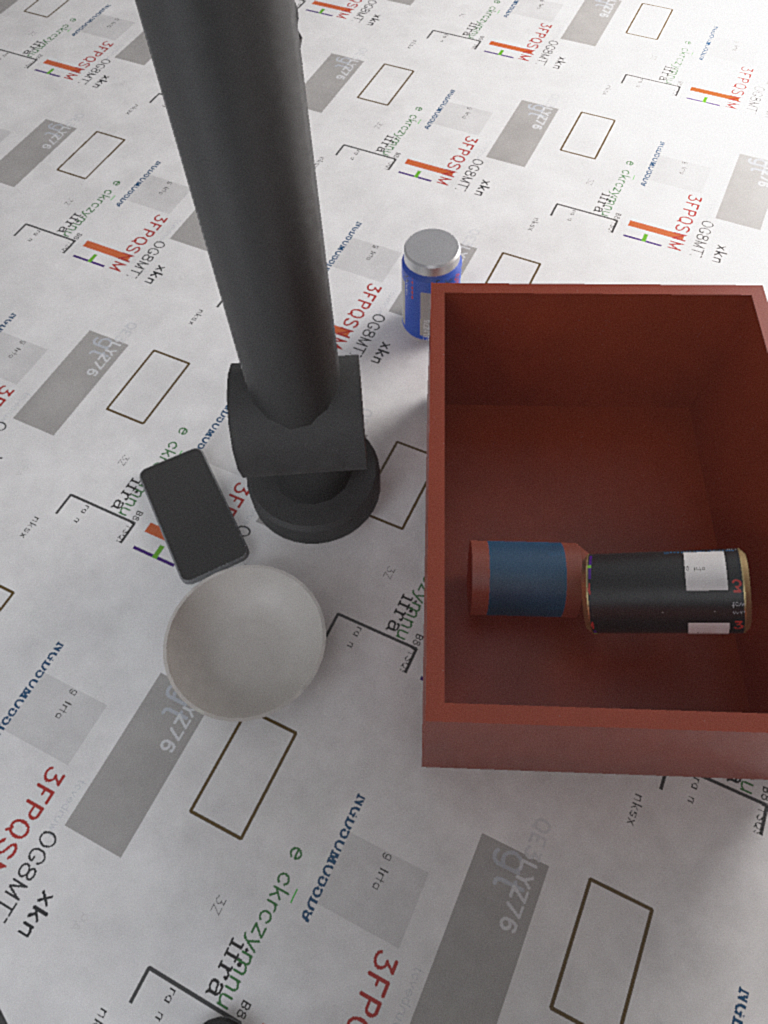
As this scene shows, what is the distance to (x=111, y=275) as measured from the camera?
3.056 feet

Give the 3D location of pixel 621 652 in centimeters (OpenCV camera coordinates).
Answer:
(21.8, 12.9, 67.0)

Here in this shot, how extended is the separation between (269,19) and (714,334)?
512 mm

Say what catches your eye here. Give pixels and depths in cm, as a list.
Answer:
- bowl (244, 643): 68.3 cm
- jar (424, 269): 76.6 cm

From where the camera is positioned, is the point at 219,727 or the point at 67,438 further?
the point at 67,438

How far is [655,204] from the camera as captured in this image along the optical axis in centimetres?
96.5

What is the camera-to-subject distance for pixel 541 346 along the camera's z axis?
72.4cm

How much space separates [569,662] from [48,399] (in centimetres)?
63.9

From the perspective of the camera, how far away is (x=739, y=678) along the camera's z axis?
2.148 feet

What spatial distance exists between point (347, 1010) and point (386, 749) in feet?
0.63

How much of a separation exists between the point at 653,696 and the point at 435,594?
26.1 centimetres

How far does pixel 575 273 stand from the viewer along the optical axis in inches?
35.77

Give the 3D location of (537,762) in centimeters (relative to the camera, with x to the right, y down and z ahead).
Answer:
(12.4, 20.3, 59.0)

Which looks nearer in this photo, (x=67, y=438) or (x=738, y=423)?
(x=738, y=423)

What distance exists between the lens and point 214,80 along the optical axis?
1.207 feet

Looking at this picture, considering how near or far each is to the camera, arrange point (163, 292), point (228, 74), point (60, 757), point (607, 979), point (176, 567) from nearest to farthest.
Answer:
point (228, 74) < point (607, 979) < point (60, 757) < point (176, 567) < point (163, 292)

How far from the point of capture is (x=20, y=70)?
1162mm

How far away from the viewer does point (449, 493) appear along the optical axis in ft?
2.48
